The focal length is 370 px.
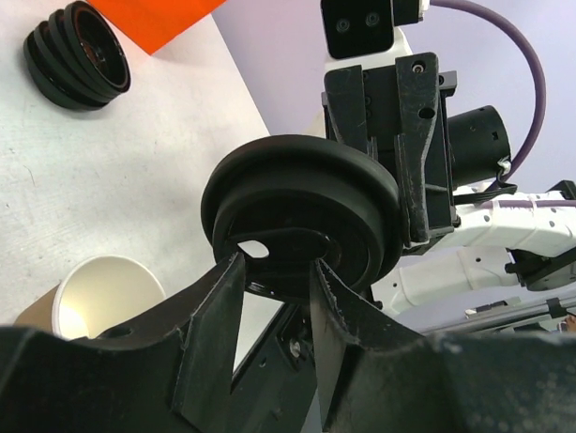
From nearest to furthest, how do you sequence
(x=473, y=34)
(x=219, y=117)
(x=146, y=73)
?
(x=146, y=73)
(x=219, y=117)
(x=473, y=34)

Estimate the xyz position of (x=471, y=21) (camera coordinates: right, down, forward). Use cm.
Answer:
(35.2, -37.4, 70.6)

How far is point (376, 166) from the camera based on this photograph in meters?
0.134

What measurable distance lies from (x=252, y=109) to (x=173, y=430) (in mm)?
784

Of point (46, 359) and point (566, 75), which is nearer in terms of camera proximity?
point (46, 359)

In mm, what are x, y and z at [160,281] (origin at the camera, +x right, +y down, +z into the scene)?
(-141, 72, 408)

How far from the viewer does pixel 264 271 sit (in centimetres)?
15.9

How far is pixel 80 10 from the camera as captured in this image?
353 millimetres

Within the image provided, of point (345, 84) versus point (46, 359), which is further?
point (345, 84)

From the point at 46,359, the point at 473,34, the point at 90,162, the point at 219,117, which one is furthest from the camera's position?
the point at 473,34

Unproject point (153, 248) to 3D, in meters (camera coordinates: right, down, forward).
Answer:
(-0.152, 0.036, 0.416)

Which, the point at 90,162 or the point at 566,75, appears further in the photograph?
the point at 566,75

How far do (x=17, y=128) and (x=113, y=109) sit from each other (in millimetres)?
127

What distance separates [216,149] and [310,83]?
33.7 centimetres

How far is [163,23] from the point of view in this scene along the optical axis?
1.683 feet

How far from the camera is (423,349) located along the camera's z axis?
0.107ft

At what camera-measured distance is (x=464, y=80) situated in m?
0.735

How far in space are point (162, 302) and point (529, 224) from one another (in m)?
0.391

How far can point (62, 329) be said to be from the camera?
0.298 meters

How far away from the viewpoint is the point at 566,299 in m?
0.753

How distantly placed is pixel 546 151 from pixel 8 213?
86.2 cm

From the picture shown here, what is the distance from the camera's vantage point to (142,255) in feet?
1.311
